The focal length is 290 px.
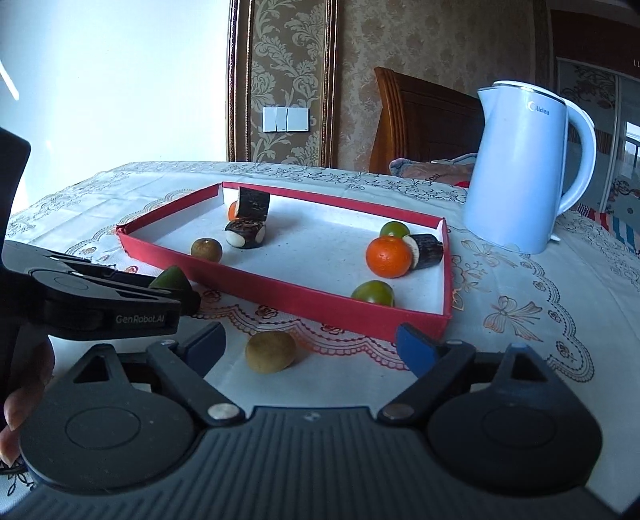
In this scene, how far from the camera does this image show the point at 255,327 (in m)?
0.212

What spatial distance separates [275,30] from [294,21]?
0.279 feet

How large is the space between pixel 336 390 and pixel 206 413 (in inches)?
5.00

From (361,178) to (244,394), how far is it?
53.0 centimetres

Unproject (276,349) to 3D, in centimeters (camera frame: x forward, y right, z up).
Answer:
(16.8, -2.0, -5.6)

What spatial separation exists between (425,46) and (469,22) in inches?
21.15

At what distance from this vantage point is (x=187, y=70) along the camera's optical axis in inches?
31.09

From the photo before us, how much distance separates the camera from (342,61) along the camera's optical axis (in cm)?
102.8

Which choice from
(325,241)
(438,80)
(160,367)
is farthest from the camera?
(438,80)

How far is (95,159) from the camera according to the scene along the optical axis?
0.802 m

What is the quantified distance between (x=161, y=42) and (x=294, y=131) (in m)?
0.598

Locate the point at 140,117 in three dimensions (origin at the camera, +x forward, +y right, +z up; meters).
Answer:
(0.810, -0.575, 0.457)

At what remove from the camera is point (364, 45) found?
103.1cm

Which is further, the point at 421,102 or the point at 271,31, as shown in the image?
the point at 421,102

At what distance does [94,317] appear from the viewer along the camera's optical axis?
0.100 meters

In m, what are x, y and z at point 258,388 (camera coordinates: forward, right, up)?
(0.164, -0.031, -0.081)

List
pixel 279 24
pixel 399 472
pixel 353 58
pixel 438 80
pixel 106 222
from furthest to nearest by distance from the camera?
pixel 438 80
pixel 353 58
pixel 279 24
pixel 106 222
pixel 399 472

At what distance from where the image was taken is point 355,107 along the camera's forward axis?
45.21 inches

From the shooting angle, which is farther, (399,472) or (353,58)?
(353,58)

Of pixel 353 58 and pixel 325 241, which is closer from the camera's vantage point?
pixel 325 241

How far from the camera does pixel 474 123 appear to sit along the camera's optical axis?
56.44 inches

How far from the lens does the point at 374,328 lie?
0.200 m

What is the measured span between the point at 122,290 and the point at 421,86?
4.862 ft
